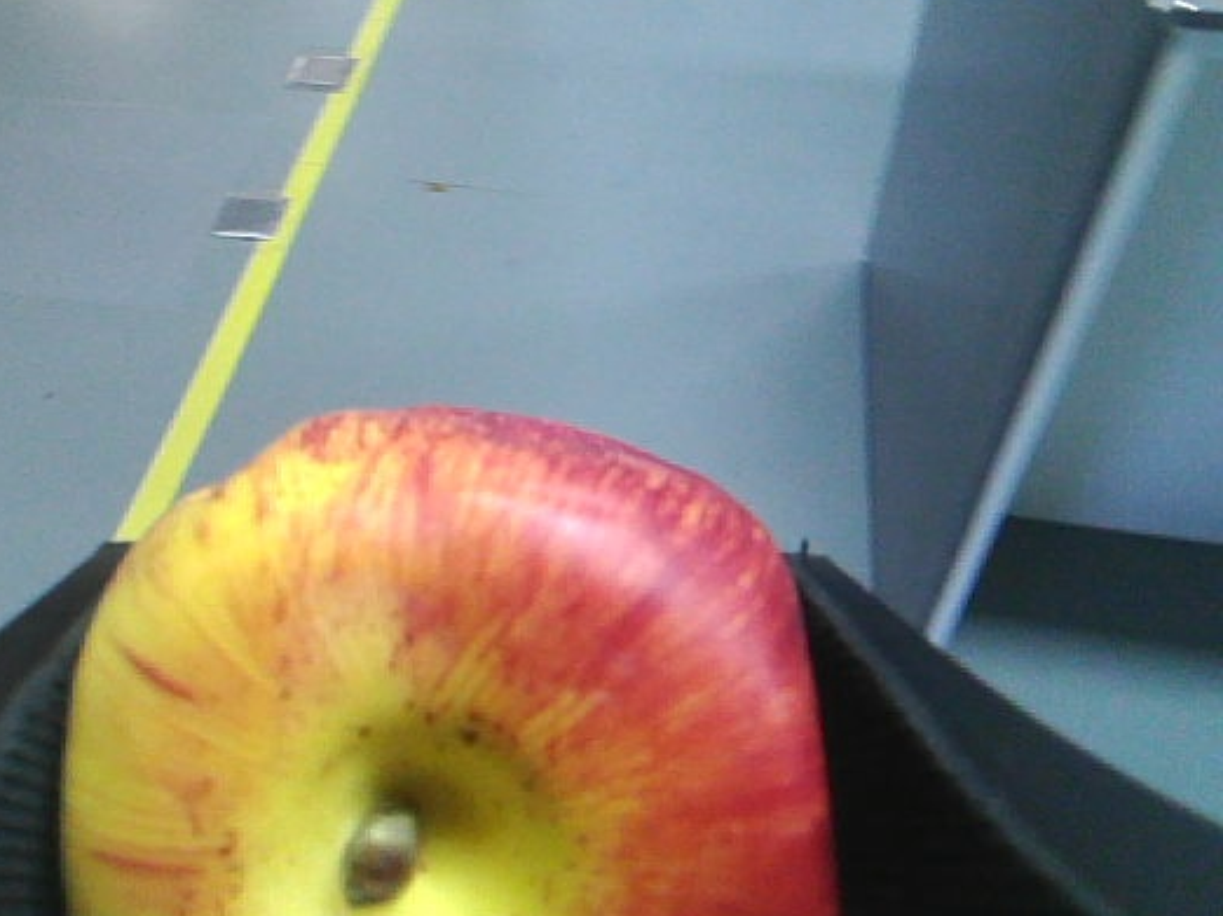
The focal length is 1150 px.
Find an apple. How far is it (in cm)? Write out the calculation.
Position in the image: (455, 673)
Endpoints: (76, 674), (809, 674)
Apparent size = 809 − 76 = 733 px
Real size ≈ 6.1 cm
Depth = focal length × real size ÷ apparent size = 1150 × 6.1 ÷ 733 = 9.6 cm
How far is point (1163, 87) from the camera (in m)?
0.734
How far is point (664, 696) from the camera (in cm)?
9.2
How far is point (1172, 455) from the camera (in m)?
1.352
